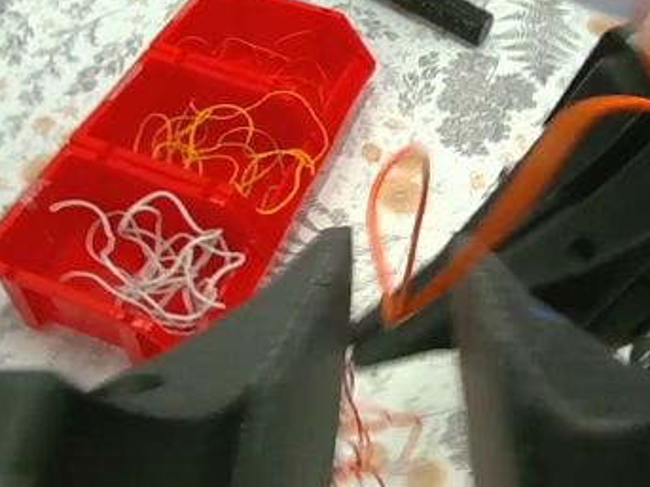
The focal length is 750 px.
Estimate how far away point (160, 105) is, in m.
0.67
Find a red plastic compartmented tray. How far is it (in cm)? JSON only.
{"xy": [247, 48], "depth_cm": 77.5}
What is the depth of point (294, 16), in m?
0.73
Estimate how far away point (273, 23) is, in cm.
74.7
